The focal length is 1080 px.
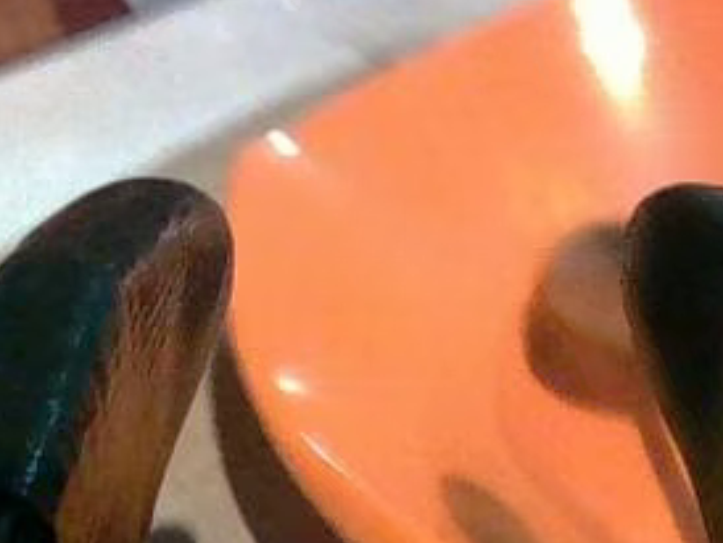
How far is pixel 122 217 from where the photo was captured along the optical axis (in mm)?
88

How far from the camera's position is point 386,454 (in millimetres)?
179

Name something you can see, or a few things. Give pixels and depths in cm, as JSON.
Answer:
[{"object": "bowl", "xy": [584, 217], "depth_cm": 25.8}]

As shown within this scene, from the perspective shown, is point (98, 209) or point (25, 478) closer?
point (25, 478)

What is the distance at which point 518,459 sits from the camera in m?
0.211

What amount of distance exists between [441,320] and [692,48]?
10.0 centimetres

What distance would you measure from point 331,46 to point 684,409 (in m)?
0.329

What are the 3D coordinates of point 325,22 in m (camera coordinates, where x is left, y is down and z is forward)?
(0.014, -0.101, 0.425)

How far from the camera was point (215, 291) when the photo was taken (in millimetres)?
106

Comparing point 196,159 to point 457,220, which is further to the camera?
point 196,159

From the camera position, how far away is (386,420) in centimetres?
18.9

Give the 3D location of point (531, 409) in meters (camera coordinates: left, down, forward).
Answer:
(-0.035, 0.028, 0.227)

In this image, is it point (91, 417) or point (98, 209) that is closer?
point (91, 417)

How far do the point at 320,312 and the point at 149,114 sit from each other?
0.682ft

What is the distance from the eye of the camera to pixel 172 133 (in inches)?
14.86

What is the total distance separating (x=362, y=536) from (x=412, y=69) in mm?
128

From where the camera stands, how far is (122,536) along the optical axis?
7.7cm

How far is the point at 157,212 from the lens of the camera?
0.091 m
